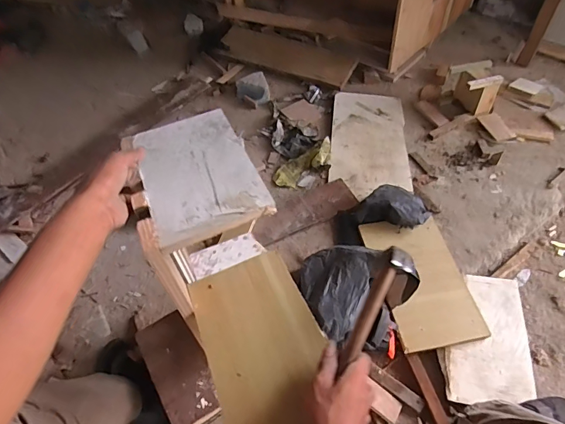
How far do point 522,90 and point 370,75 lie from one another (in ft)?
1.893

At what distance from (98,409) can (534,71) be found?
1.855 metres

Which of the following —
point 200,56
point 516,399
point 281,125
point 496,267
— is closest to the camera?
point 516,399

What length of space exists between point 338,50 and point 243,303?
146.6cm

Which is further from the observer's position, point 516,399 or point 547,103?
point 547,103

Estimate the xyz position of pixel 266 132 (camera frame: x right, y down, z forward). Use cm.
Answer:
(-6.2, -30.0, 147.6)

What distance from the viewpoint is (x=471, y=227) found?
3.854 ft

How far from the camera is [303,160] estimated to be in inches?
54.07

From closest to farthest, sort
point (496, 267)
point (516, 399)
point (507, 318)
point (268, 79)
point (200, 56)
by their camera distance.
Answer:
1. point (516, 399)
2. point (507, 318)
3. point (496, 267)
4. point (268, 79)
5. point (200, 56)

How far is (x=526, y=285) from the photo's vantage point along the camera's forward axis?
108.4cm

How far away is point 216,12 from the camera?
1995mm

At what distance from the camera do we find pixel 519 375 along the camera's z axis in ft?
3.014

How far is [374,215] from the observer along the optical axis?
3.788 ft

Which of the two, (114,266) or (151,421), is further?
(114,266)

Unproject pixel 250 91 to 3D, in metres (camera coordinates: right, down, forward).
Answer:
(-0.132, -0.495, 1.610)

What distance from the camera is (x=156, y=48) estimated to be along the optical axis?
193.8 centimetres

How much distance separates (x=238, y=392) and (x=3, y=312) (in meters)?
0.285

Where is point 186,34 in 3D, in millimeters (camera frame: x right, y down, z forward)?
(-483, -890, 1976)

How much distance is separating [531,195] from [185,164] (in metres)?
1.143

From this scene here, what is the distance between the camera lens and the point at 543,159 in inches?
52.07

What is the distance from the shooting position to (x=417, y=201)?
1129mm

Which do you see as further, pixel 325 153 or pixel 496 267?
pixel 325 153

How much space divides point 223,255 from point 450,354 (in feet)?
1.961
